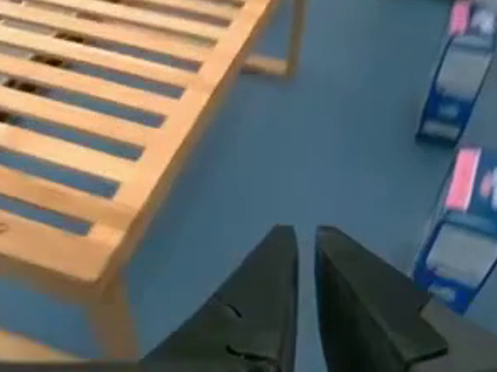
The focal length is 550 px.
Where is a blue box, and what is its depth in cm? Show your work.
Pixel: (460, 71)
Edges: (439, 141), (480, 5)
Size in the image = √((480 - 439)² + (141 - 5)²) = 142 px
Actual size ≈ 13.2 cm
Depth = focal length × actual size / size in the image = 550 × 13.2 / 142 = 51.1 cm
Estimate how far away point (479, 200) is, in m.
0.338
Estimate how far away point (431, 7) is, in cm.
72.9
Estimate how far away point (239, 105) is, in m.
0.576
